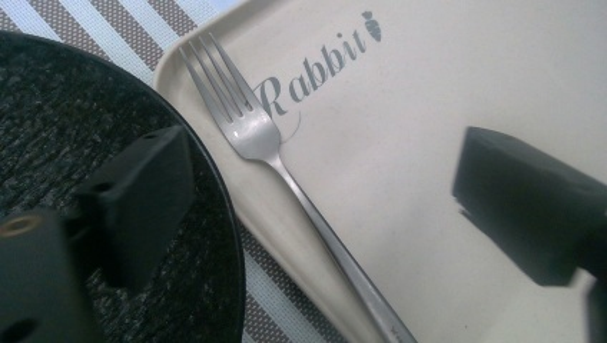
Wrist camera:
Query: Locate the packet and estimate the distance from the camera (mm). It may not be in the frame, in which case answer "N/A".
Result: N/A
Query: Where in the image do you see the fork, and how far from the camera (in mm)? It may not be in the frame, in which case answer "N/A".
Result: [287, 179], 150 mm
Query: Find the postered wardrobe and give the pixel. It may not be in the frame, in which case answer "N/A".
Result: N/A
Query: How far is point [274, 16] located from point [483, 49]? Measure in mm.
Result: They're about 125 mm apart.
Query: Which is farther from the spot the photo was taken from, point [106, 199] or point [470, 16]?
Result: My answer is point [470, 16].
